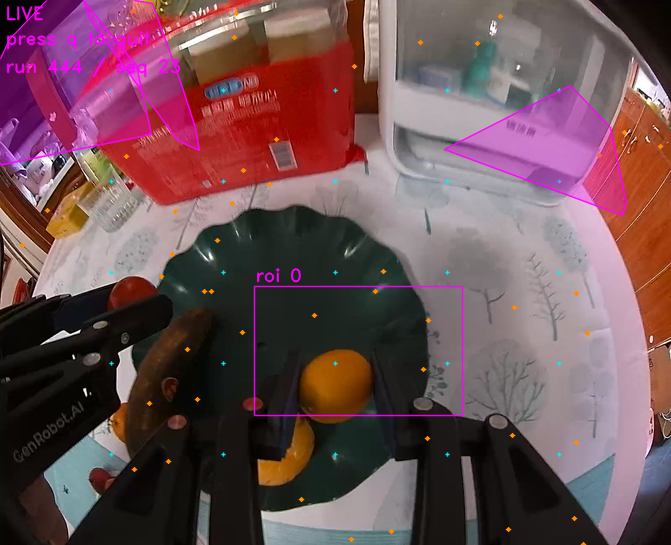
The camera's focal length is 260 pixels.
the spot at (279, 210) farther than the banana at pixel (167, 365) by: 67 mm
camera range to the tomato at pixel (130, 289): 105 mm
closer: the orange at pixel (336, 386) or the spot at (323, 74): The orange at pixel (336, 386)
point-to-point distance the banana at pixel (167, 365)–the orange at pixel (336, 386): 138 mm
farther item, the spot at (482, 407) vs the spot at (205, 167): The spot at (205, 167)
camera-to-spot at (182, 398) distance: 170 mm
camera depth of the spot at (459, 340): 182 mm
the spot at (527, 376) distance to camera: 161 mm
